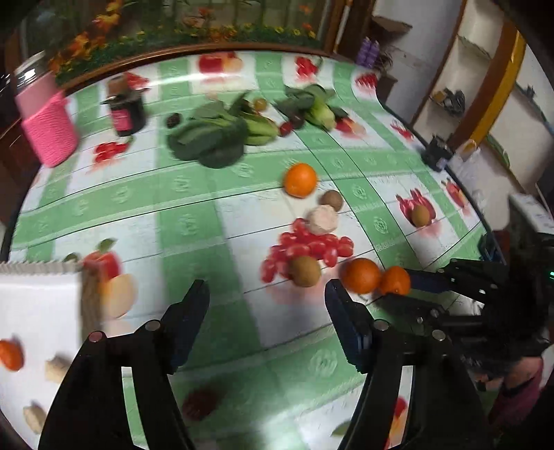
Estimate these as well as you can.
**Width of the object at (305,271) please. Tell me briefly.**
The true width of the object at (305,271) is 1.1 inches.

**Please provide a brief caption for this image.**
Robot gripper above a produce-covered table

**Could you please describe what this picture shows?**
A black gripper reaches over a table on which various round items and leafy green vegetables are spread, while a second black device is visible at the right.

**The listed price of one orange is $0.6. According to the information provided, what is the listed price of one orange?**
$0.6

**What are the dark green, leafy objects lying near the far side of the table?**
Leafy green vegetables

